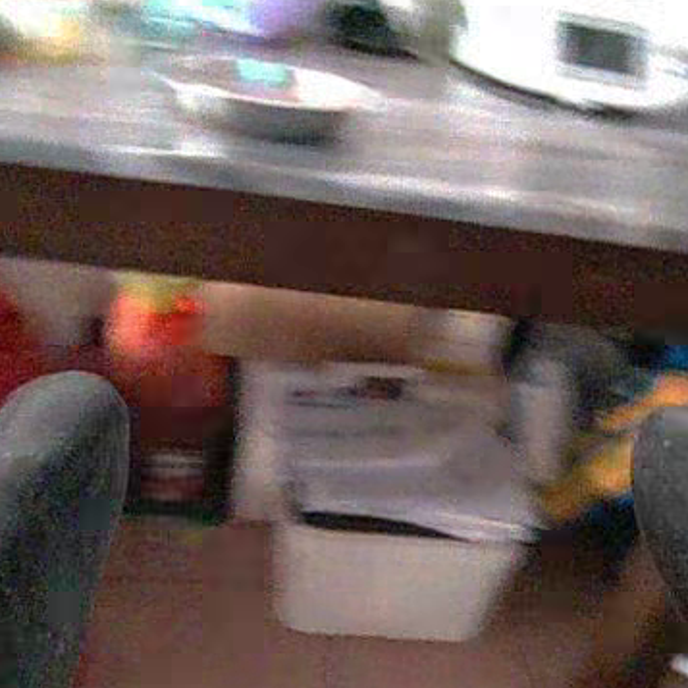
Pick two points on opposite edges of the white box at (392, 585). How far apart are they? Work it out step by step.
Real span: about 29.7 cm
Edge pixels: (272, 573), (498, 597)
Span in pixels = sqrt((498 - 272)^2 + (597 - 573)^2) = 227 px
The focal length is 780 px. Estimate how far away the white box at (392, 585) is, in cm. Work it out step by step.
Distance = focal length * real span / span in pixels = 780 * 29.7 / 227 = 102.1 cm
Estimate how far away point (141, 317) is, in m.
1.099
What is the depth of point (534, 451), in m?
1.106
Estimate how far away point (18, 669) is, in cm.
6.8
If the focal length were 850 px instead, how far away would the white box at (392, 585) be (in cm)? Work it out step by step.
Distance = focal length * real span / span in pixels = 850 * 29.7 / 227 = 111.2 cm
